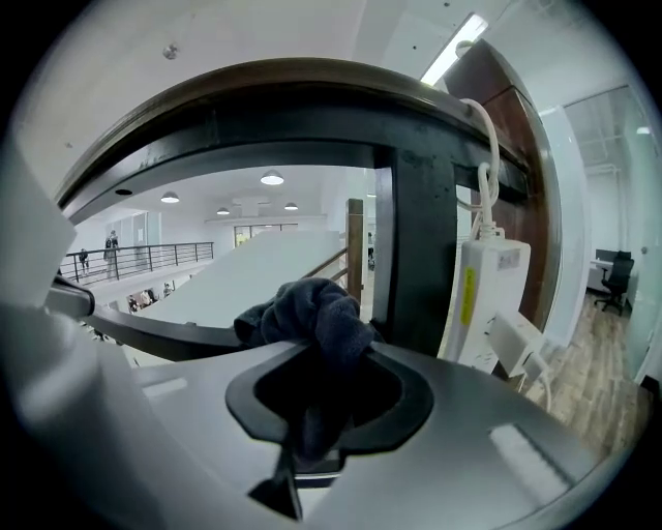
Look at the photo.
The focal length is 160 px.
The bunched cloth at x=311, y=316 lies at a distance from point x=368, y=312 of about 180 cm.
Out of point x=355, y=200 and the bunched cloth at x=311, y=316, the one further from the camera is point x=355, y=200.
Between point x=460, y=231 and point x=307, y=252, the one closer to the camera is point x=307, y=252.
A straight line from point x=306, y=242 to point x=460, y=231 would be 231 cm long.
